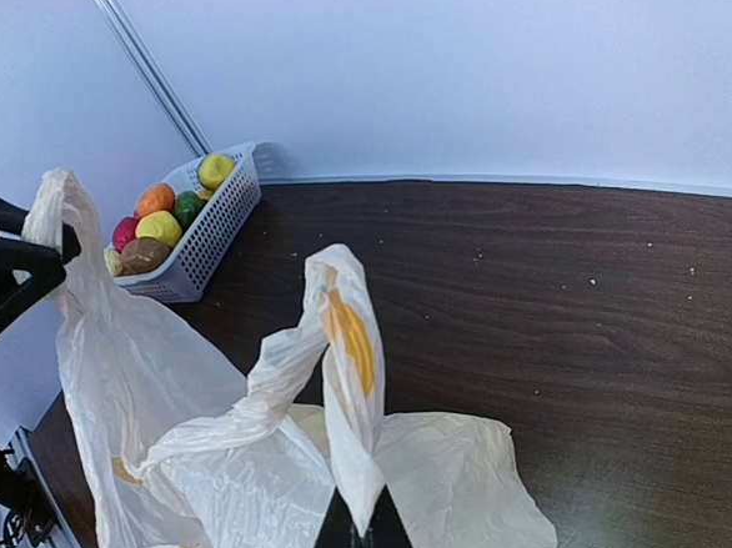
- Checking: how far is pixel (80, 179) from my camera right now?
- It's about 0.692 m away.
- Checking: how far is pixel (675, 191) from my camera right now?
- It's about 0.424 m away.
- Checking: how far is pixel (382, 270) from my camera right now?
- It's about 0.531 m away.
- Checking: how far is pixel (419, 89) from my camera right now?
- It's about 0.546 m away.
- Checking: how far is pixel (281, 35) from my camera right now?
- It's about 0.578 m away.
